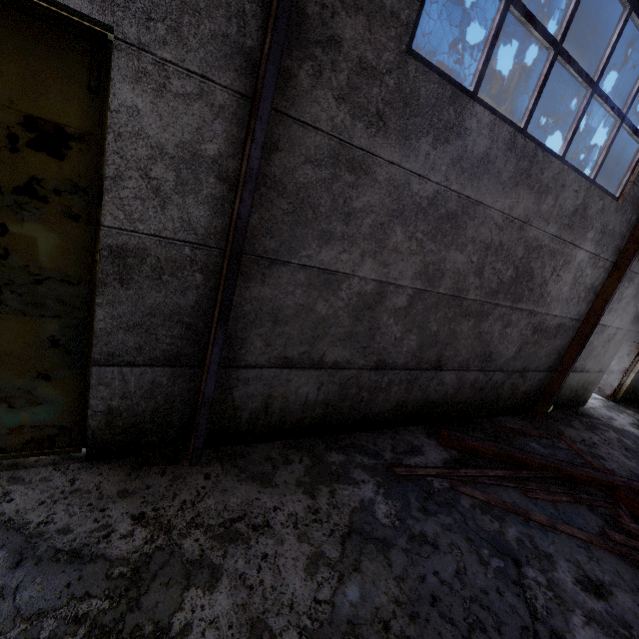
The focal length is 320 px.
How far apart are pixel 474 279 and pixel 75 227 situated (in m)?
5.08

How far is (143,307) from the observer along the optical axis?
3.05 meters

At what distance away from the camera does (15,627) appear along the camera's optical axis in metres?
2.14

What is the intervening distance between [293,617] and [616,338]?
10.2m

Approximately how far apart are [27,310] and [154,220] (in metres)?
1.39

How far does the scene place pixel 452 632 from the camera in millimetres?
2836

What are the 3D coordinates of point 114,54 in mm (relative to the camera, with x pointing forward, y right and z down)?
(2305, -1480, -1912)

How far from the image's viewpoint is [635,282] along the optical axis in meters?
7.63

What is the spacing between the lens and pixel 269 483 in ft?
12.4

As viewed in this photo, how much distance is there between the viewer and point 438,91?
138 inches

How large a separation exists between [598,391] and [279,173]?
1336cm

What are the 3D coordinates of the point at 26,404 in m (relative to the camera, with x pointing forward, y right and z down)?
(3.13, -2.88, 0.84)

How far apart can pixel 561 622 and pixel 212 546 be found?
3.54 meters

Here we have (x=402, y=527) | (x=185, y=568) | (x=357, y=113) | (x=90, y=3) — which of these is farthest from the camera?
(x=402, y=527)

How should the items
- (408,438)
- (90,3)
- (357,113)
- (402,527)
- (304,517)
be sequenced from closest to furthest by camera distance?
1. (90,3)
2. (357,113)
3. (304,517)
4. (402,527)
5. (408,438)

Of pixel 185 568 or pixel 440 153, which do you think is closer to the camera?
pixel 185 568

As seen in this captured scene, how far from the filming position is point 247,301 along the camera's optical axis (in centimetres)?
349

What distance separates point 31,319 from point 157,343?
3.44ft

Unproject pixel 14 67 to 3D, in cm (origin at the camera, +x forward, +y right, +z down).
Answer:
(227, -216, -179)

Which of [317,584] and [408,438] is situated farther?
[408,438]

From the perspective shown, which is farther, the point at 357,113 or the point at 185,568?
the point at 357,113

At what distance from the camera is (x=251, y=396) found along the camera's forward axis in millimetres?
4012

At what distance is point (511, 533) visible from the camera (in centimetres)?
410
